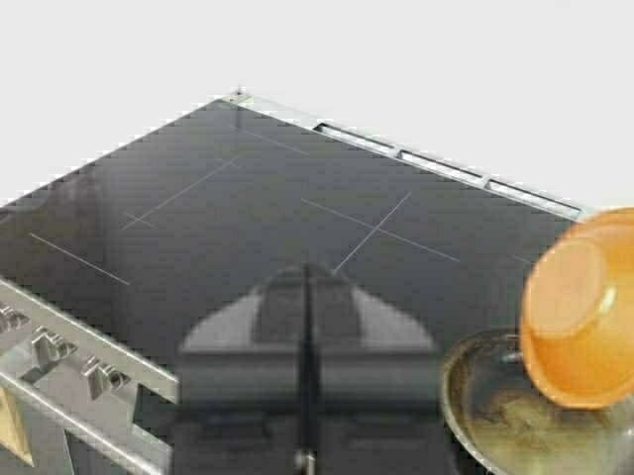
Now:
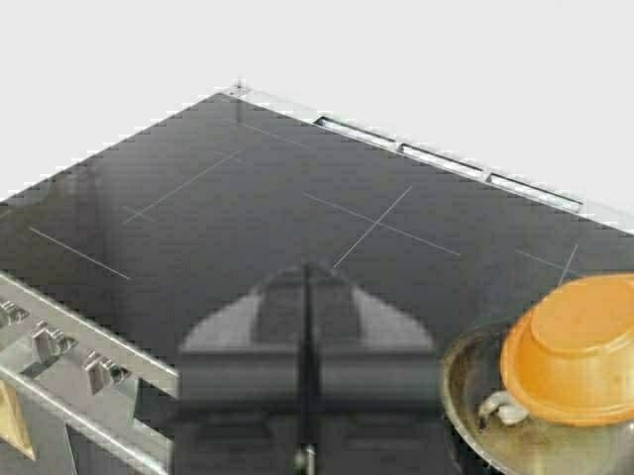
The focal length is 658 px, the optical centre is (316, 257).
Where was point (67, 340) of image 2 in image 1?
[67, 346]
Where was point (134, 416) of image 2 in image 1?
[133, 422]
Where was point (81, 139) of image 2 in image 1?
[82, 146]
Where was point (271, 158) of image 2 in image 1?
[272, 165]
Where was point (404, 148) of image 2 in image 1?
[404, 155]
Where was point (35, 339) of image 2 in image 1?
[34, 345]
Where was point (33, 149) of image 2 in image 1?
[34, 156]
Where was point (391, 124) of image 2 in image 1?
[394, 132]
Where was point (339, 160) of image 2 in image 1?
[339, 167]
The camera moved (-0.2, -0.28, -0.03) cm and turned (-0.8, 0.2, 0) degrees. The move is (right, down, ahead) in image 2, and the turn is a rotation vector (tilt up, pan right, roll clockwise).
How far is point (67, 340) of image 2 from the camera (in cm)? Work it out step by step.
Same point in image 1: (67, 346)
Lens distortion: small
Corrected for the turn = (67, 346) rotated by (0.8, -0.2, 0) degrees = (65, 337)
Shift in y = 337 − 340 = -3 px, too small to triangulate
Depth by eye ≈ 67.3 cm
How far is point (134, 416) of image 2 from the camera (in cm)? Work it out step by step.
Same point in image 1: (133, 422)
Lens distortion: small
Corrected for the turn = (133, 422) rotated by (0.8, -0.2, 0) degrees = (131, 412)
Shift in y = 412 − 416 = -4 px, too small to triangulate
Depth by eye ≈ 61.9 cm
